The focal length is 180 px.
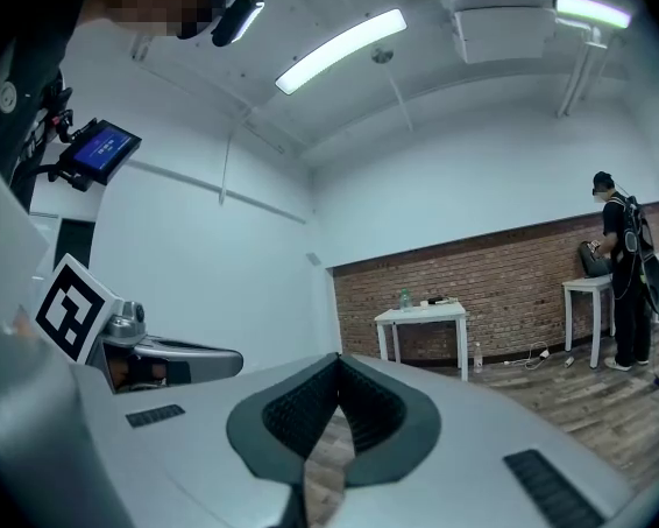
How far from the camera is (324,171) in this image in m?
2.781

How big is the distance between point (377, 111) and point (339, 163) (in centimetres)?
99.2

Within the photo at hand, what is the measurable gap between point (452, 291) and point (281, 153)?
2982mm

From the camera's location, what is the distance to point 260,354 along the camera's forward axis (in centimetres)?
164.5

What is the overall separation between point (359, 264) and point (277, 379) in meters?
2.420

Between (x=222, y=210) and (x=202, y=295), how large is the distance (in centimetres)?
85.8

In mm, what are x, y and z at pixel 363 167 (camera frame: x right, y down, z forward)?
(493, -1420, 2372)

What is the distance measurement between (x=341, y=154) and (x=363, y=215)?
1.197m

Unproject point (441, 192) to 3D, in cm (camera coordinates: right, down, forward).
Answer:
(130.0, -83.9, 175.9)

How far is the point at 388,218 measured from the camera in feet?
6.937

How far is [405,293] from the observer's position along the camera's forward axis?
65.59 inches

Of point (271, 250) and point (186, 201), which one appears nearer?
point (186, 201)

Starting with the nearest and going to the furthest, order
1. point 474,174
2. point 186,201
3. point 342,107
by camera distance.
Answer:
point 186,201 → point 474,174 → point 342,107

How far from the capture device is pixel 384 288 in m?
2.208

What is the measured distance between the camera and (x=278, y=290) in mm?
2025

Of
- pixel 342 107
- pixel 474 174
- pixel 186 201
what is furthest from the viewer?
pixel 342 107

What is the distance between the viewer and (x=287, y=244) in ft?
7.411

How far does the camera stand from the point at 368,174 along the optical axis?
231.8cm

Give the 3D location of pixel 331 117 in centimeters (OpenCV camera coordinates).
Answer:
(0.7, -207.1, 208.1)

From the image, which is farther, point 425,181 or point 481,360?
point 425,181

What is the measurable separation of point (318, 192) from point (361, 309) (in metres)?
1.965

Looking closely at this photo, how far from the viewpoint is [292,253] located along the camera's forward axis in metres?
2.323
